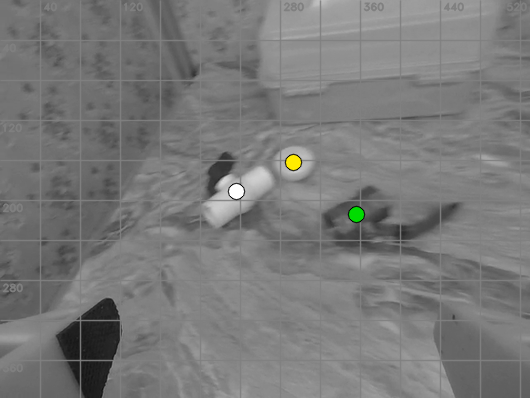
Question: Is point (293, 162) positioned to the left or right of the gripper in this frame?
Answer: Right

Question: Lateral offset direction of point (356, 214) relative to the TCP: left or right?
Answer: Right

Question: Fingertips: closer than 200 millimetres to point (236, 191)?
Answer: No

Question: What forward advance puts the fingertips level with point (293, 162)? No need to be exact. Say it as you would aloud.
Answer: Two hundred ninety-one millimetres

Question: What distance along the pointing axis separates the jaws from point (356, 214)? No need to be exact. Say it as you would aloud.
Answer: One hundred ninety-eight millimetres

